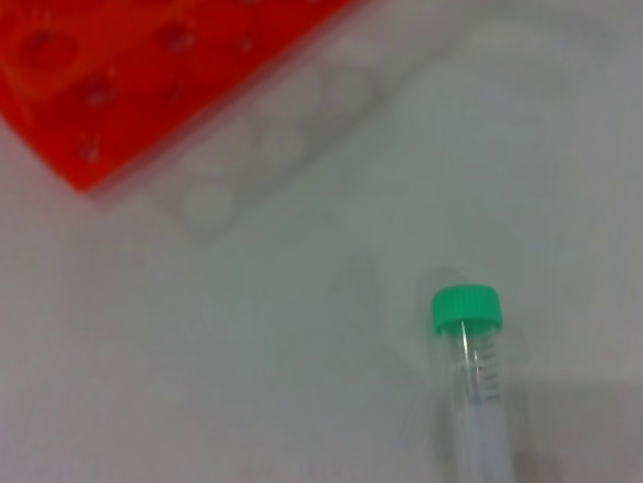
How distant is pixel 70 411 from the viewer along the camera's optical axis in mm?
230

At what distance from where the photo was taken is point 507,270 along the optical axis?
10.58 inches

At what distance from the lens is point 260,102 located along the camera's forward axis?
11.67 inches

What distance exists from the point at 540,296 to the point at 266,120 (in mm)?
136

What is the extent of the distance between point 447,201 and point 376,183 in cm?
3.1

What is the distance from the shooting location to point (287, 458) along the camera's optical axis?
22.9cm

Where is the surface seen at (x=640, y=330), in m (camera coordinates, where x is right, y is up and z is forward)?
(0.124, -0.035, 0.262)

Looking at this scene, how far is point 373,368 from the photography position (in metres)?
0.246

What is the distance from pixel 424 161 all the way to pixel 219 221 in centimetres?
9.2

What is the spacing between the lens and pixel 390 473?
22.9 centimetres

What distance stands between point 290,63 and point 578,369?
179 millimetres

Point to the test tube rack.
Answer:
[134, 68]

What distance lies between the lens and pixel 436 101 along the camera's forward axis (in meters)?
0.306

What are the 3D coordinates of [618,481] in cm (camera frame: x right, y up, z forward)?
(10.3, -8.3, 23.4)

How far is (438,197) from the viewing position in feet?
0.927
